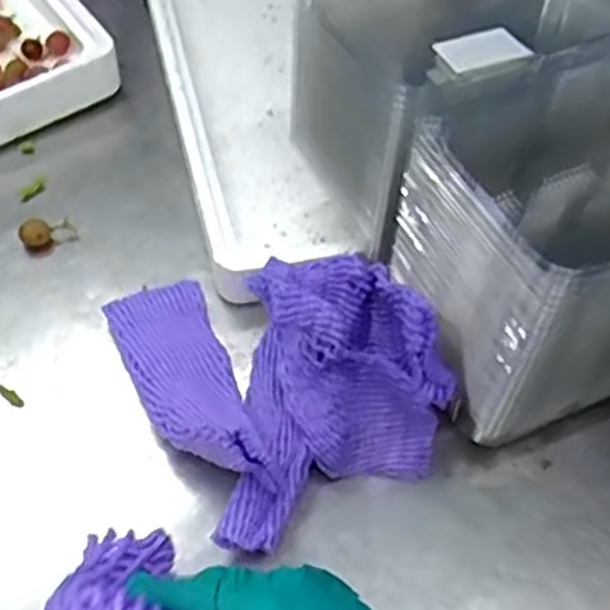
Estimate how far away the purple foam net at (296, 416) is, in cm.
59.4
